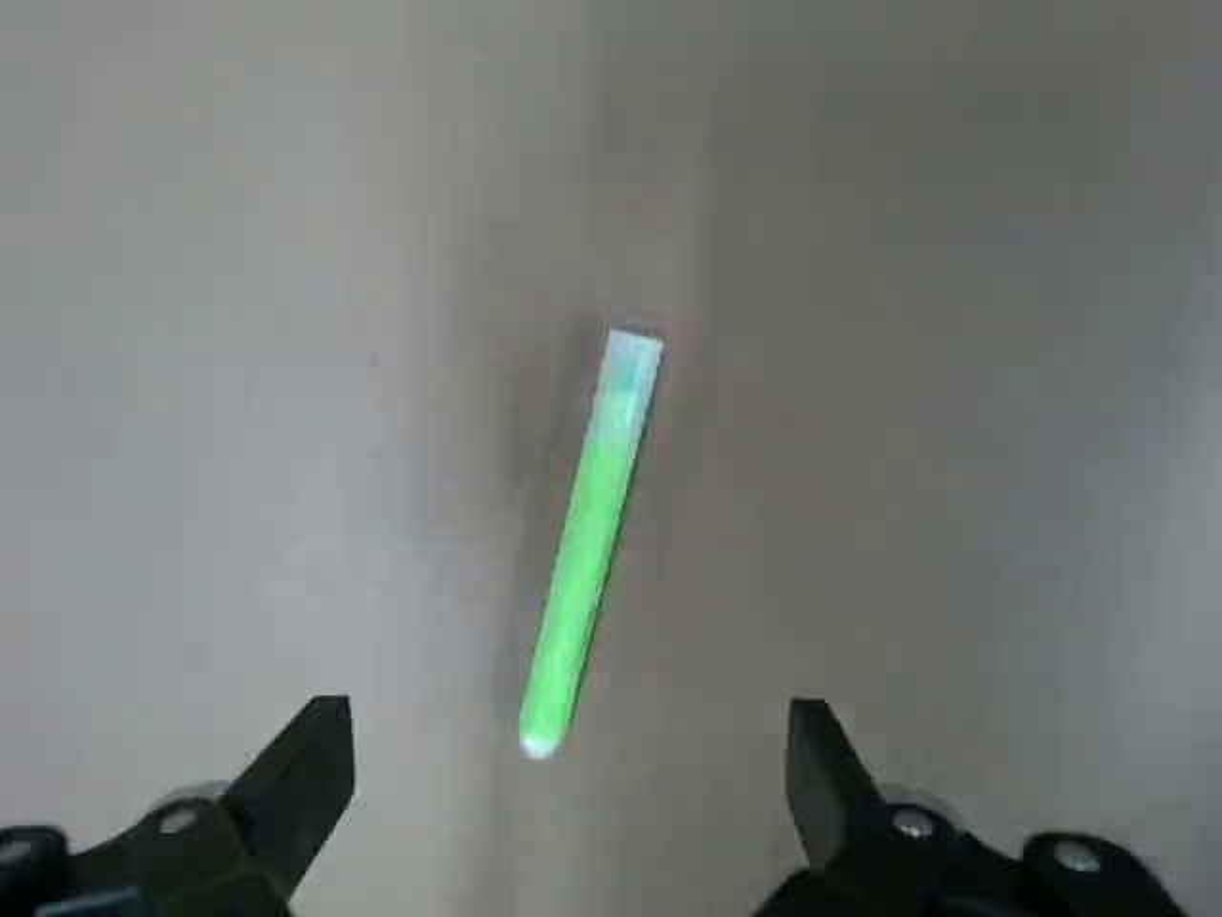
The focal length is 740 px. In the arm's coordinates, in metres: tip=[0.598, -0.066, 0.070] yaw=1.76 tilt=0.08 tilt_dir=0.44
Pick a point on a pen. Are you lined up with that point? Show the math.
Pen: pixel (585, 543)
Going straight down, the gripper lands at: (585, 596)
Error right in the picture: about 0.000 m
Error up in the picture: about 0.016 m
Picture right, in the arm's axes = (cos(yaw), sin(yaw)) = (cos(1.76), sin(1.76)) = (-0.188, 0.982)
Picture up, in the arm's axes = (-sin(yaw), cos(yaw)) = (-0.982, -0.188)
Move = error right * picture right + error up * picture up = 0.000 * (-0.188, 0.982) + 0.016 * (-0.982, -0.188) = (-0.016, -0.003) m
New position = tip + move = (0.598, -0.066) + (-0.016, -0.003) = (0.582, -0.069) m
Distance to move = sqrt((-0.016)^2 + (-0.003)^2) = 0.016 m
Lined up (within 0.02 m)? 0.016 < 0.02, so yes
